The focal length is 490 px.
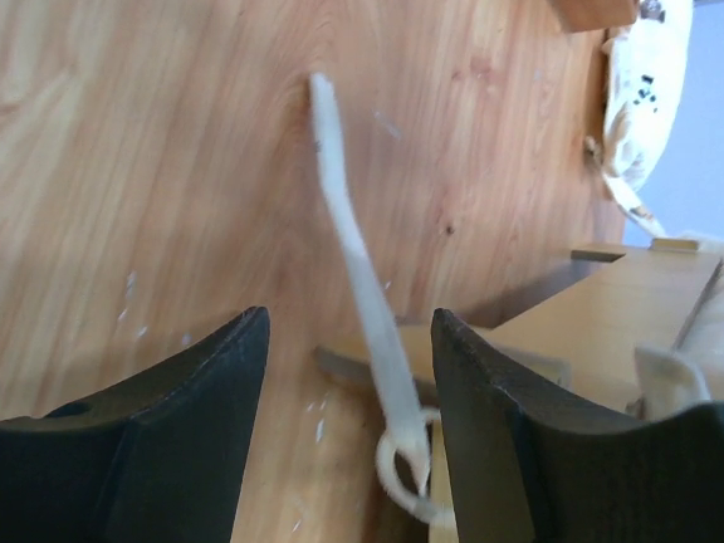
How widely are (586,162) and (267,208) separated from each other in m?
0.374

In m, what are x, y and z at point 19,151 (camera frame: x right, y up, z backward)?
(-0.078, 0.027, -0.110)

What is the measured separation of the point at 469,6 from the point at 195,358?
0.776 feet

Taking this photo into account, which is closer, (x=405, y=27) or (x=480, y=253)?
(x=405, y=27)

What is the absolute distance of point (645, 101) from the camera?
414 millimetres

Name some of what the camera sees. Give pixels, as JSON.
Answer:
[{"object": "strap", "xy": [355, 259]}]

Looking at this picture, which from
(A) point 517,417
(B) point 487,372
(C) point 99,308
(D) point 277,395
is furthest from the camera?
(D) point 277,395

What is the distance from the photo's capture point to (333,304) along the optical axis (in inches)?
7.88

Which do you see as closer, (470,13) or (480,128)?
(470,13)

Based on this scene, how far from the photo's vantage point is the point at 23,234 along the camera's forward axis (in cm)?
11.3

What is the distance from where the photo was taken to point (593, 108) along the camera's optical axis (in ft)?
1.445

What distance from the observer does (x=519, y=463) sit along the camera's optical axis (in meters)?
0.065

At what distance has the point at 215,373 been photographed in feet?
0.326

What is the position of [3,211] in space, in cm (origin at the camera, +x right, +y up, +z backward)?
(-8.1, 1.3, -10.9)

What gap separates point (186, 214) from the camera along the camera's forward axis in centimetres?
14.4

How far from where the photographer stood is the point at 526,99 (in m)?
0.323

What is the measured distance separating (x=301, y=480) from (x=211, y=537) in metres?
0.104
